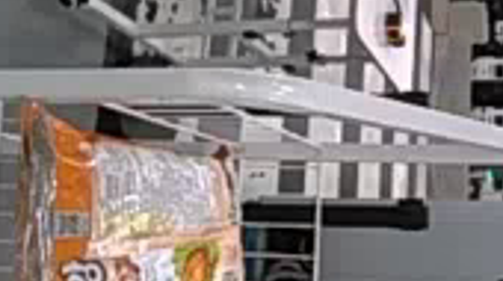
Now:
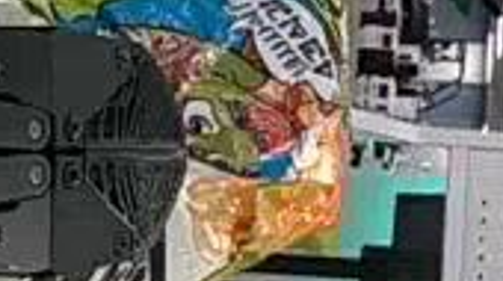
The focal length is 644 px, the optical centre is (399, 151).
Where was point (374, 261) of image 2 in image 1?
out of view
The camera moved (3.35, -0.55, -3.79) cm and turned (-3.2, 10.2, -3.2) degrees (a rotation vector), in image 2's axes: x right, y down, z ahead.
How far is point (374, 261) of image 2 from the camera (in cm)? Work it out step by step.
In image 1: out of view, so can't triangulate
Depth by eye ≈ 144.0 cm
